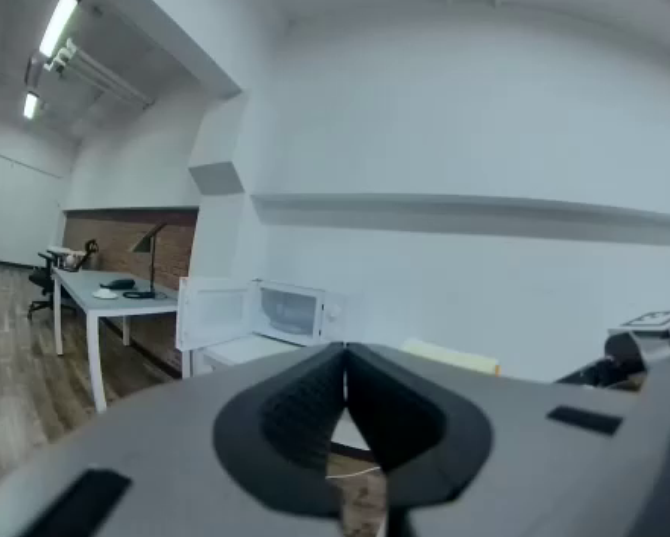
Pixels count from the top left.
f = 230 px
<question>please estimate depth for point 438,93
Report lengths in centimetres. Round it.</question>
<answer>92 cm</answer>
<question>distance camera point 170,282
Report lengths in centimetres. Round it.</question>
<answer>174 cm</answer>
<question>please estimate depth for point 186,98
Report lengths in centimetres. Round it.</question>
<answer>168 cm</answer>
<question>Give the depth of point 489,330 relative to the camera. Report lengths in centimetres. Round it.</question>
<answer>98 cm</answer>
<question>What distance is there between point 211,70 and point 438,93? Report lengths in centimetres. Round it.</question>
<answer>131 cm</answer>
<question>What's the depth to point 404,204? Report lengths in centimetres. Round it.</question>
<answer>113 cm</answer>
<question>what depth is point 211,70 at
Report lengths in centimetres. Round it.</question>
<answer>95 cm</answer>
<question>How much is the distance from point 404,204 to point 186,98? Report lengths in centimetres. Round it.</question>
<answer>235 cm</answer>
